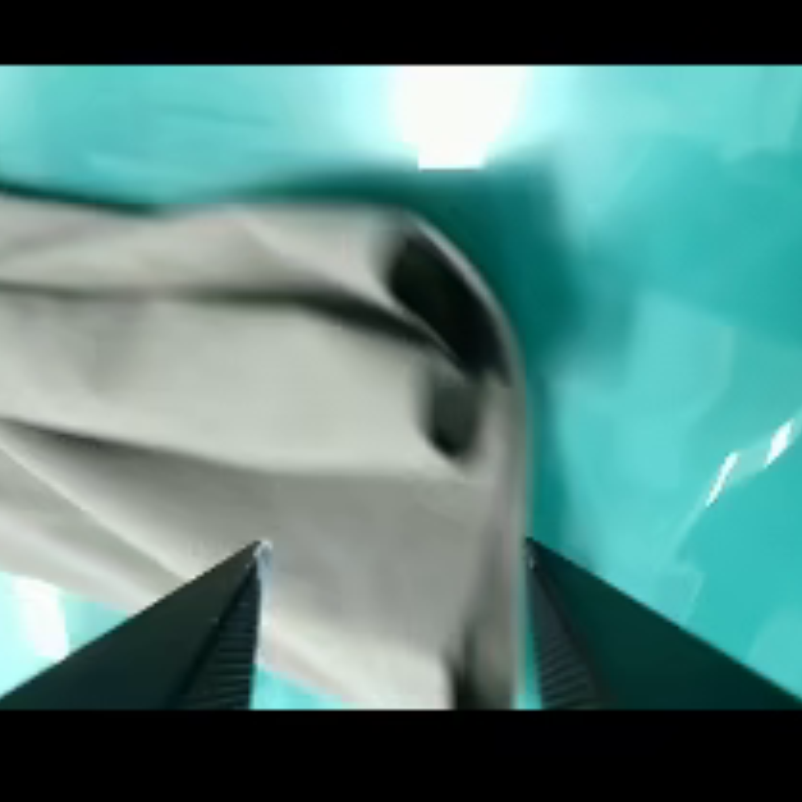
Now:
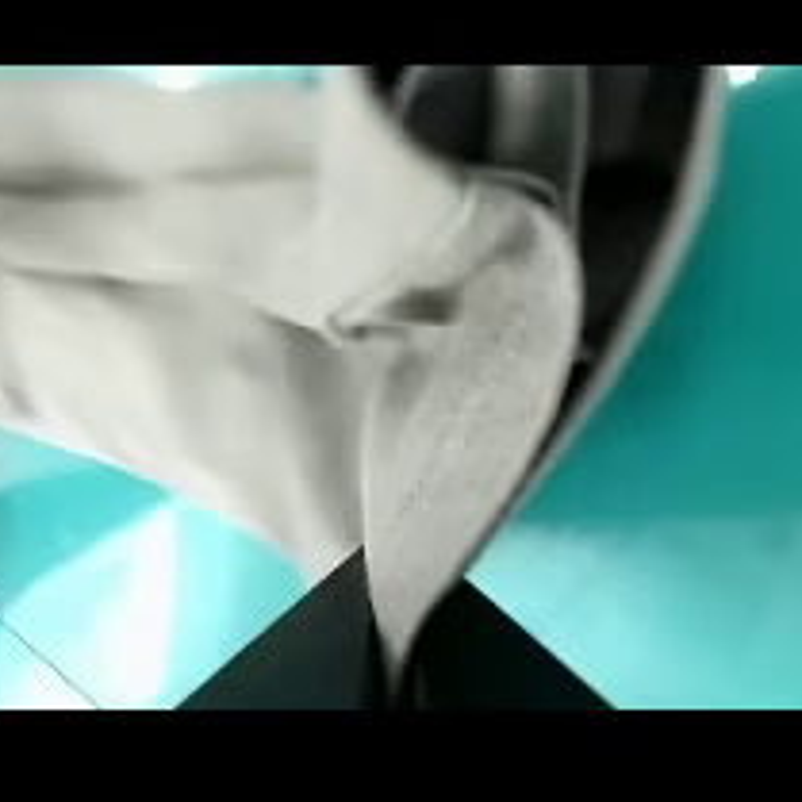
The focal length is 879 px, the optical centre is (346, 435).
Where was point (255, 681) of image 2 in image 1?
on the gripper
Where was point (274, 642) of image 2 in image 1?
on the gripper
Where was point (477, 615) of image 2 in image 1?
on the gripper
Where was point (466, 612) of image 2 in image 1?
on the gripper
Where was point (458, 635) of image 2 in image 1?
on the gripper
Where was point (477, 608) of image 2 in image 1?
on the gripper
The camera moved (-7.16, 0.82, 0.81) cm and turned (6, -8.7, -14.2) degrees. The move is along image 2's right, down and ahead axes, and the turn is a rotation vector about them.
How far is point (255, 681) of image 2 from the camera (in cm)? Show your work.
In image 1: it moves with the camera, so can't triangulate
Depth by eye ≈ 10.9 cm
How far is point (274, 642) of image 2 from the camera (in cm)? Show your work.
In image 1: it moves with the camera, so can't triangulate
Depth by eye ≈ 12.1 cm
